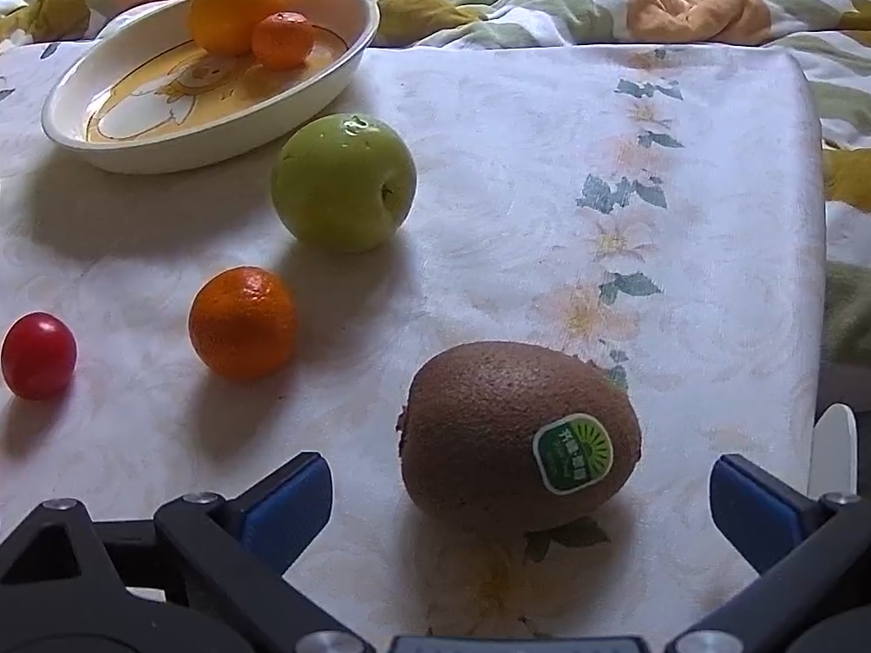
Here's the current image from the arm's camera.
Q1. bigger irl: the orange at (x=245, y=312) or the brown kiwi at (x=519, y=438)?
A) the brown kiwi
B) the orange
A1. A

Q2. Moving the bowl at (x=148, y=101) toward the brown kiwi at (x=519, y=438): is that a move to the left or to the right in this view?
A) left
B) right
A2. B

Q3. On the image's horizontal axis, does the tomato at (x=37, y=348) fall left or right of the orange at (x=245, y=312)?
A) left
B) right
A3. A

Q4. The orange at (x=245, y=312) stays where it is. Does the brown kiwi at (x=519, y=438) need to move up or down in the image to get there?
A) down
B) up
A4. B

